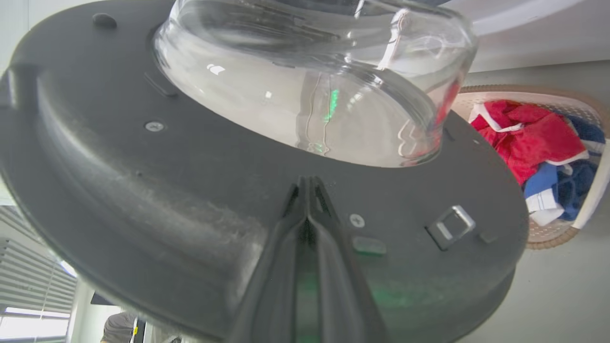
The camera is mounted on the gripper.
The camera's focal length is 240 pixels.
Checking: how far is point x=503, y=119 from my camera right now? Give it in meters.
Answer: 0.407m
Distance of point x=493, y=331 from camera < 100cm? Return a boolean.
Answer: true
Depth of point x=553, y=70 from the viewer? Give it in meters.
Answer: 0.372m
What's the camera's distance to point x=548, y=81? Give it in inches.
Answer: 15.3in
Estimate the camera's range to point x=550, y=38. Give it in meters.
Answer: 0.286m
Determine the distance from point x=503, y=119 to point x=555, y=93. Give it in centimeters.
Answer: 8.7cm
